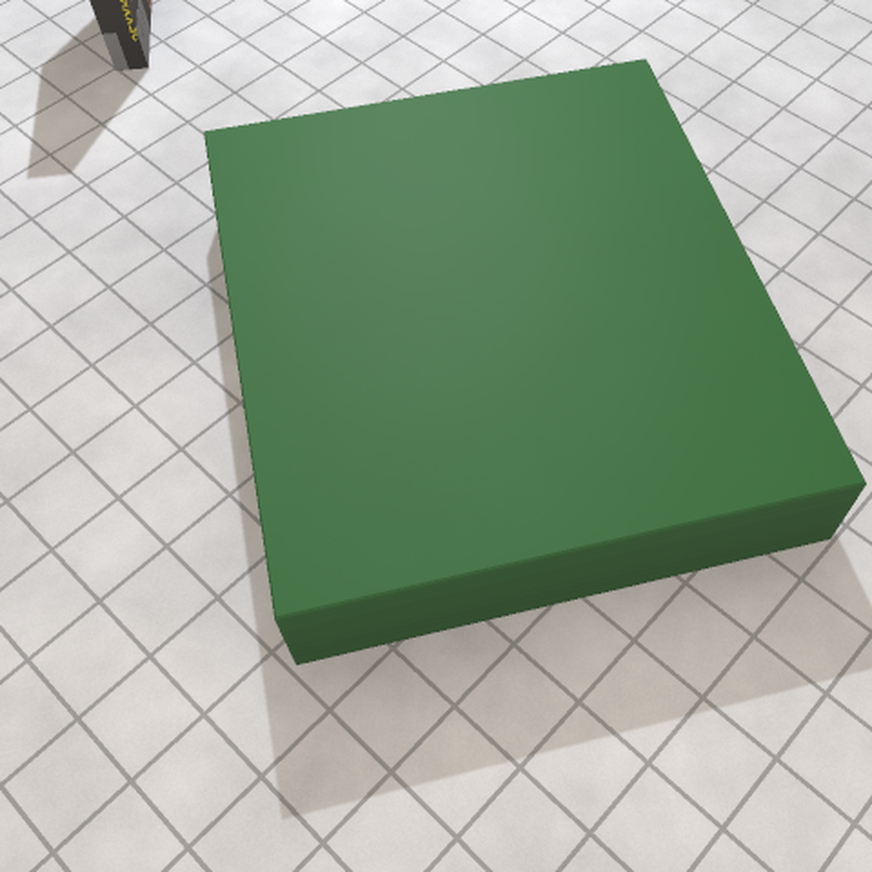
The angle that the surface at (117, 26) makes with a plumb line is 0 degrees.
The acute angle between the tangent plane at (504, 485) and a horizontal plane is 0 degrees.
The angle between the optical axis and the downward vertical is 32 degrees.
